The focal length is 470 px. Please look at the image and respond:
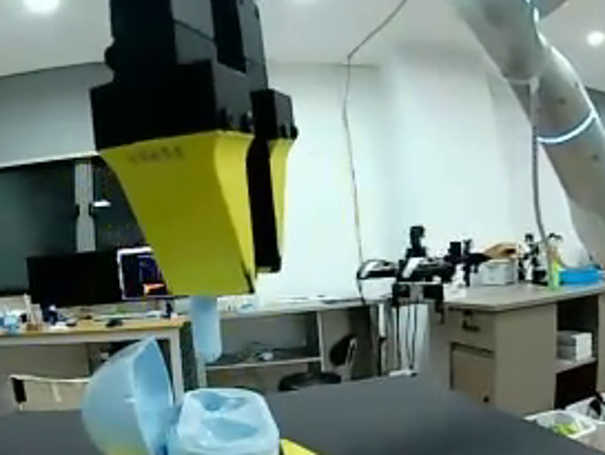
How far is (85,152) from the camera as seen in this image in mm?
2797

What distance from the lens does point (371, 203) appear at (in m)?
3.081

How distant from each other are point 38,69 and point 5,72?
0.790 feet

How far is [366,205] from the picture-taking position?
3.072 meters

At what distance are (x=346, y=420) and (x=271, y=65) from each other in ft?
9.583

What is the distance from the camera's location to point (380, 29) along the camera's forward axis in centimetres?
287.2

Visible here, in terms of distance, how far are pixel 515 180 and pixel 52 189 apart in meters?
3.257

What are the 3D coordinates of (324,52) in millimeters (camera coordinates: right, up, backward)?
(187, 1227, -3126)

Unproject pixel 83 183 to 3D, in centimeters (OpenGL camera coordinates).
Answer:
(-143.1, 31.5, -283.0)

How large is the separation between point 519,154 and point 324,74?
156.0 centimetres

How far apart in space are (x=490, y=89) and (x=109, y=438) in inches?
144.85

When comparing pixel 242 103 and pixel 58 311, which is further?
pixel 58 311

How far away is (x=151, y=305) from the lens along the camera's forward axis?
253.1cm

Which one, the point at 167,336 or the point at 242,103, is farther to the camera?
the point at 167,336

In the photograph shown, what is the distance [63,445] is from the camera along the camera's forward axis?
0.463 meters

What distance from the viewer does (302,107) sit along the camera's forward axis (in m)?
3.108

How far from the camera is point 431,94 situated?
3.114 meters

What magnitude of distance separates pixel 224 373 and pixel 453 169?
1983 millimetres

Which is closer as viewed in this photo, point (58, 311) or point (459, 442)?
point (459, 442)

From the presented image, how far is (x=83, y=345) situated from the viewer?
2425 millimetres

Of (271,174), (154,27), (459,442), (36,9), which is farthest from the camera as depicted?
(36,9)

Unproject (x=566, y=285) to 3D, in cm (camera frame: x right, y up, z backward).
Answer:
(133.5, -25.1, -206.2)

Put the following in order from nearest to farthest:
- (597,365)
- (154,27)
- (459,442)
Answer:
(154,27), (459,442), (597,365)
